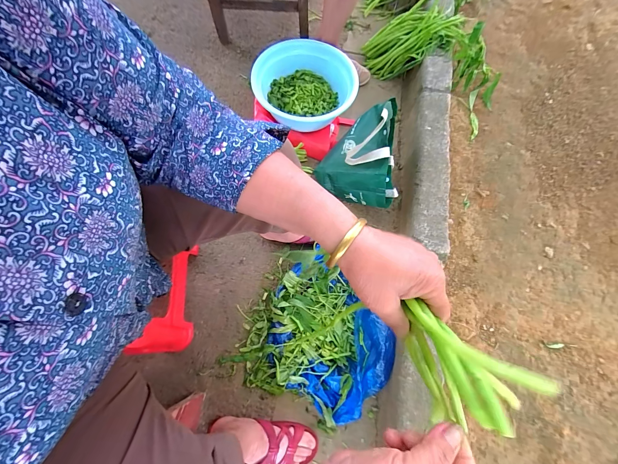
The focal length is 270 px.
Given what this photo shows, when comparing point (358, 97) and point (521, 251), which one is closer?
point (521, 251)

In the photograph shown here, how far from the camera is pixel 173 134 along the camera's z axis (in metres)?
0.25

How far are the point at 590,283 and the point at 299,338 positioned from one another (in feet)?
2.70

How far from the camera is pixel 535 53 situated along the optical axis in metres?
1.04

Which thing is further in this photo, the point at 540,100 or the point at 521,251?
the point at 540,100

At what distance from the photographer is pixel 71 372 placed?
182mm

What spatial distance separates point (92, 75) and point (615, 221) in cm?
126.8

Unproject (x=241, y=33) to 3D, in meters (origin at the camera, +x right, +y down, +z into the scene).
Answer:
(-0.243, -0.717, 0.985)

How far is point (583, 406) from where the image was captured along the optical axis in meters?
0.65

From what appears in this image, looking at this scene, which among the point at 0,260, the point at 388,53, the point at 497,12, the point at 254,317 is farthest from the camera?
the point at 497,12

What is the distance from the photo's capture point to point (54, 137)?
16.6cm

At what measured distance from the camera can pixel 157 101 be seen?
229mm

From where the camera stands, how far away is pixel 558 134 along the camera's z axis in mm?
933

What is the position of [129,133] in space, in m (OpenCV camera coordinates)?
(-0.150, -0.082, 0.227)

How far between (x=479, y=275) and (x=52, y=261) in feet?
2.82

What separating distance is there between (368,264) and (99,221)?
0.664 feet

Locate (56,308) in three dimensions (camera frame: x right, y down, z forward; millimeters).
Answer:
(-153, 46, 165)

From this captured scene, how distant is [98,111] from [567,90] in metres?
1.42

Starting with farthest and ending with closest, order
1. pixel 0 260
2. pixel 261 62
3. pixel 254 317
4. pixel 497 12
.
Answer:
pixel 497 12, pixel 261 62, pixel 254 317, pixel 0 260

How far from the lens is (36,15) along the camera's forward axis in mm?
150

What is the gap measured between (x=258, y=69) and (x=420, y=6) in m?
0.58

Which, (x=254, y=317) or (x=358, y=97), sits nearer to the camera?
(x=254, y=317)

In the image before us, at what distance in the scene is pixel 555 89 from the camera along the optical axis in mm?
983
